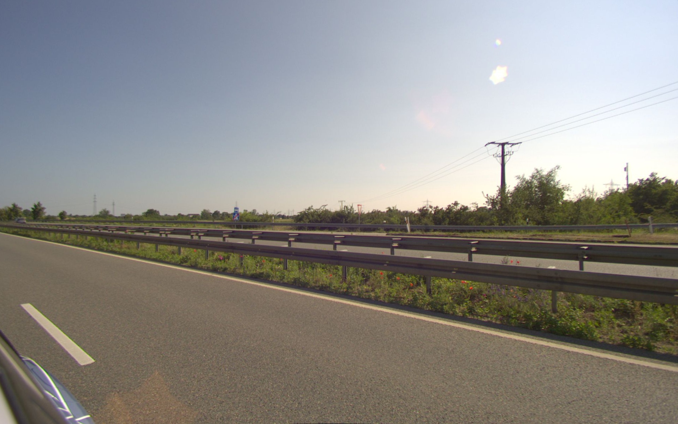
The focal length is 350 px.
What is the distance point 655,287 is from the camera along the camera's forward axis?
417 cm

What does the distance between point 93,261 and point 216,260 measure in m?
3.93

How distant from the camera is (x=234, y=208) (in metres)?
44.9

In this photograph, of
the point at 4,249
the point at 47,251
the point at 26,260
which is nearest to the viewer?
the point at 26,260

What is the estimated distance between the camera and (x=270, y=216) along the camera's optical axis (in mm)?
43235

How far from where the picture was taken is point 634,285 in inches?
168

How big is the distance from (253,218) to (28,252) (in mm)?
28144

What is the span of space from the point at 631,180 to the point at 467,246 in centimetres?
7382

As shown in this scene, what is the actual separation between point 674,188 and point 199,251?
76.7m

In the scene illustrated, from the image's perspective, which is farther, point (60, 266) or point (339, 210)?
point (339, 210)

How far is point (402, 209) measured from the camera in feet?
126

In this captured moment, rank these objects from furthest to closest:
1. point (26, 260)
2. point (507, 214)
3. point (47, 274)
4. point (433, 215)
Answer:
point (433, 215) → point (507, 214) → point (26, 260) → point (47, 274)

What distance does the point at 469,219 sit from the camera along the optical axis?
112 feet

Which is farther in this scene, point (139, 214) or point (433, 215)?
point (139, 214)

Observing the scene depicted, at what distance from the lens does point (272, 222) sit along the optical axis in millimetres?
36986

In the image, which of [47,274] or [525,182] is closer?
[47,274]

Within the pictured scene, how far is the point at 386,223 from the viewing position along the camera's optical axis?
3224 centimetres

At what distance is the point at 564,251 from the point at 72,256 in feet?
49.9

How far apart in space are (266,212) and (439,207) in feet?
65.7

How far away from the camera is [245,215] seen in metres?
44.5

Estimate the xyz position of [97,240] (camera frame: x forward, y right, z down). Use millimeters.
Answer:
(17883, -11991, 1458)

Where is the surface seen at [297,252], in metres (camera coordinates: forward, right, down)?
(8.17, -0.83, 0.94)

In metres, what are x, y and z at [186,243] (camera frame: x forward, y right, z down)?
(11.80, -4.93, 1.08)
